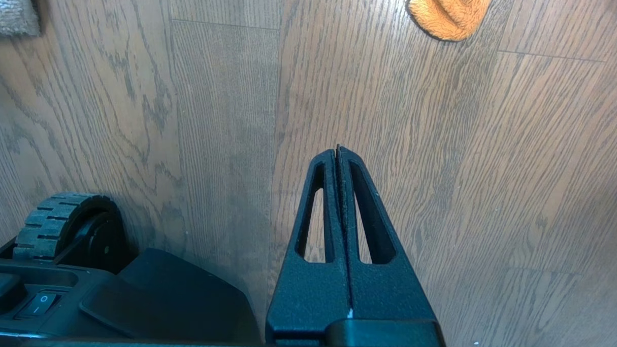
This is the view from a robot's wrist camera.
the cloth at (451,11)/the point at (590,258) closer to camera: cloth at (451,11)
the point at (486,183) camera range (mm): 449
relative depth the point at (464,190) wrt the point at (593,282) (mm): -74
